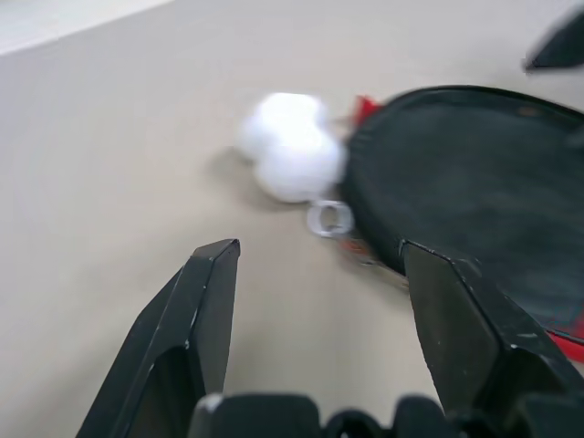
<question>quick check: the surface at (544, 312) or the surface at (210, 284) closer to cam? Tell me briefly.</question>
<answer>The surface at (210, 284) is the nearer one.</answer>
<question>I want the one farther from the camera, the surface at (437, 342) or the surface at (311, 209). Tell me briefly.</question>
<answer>The surface at (311, 209) sits farther back.</answer>
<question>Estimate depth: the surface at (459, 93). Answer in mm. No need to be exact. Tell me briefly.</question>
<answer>Depth: 227 mm.</answer>
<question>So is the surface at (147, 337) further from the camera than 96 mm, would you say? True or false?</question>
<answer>False</answer>
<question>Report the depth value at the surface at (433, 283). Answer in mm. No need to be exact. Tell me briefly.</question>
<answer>I'd say 83 mm.</answer>
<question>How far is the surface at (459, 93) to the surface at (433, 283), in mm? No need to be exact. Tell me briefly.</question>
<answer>Roughly 189 mm in a straight line.</answer>
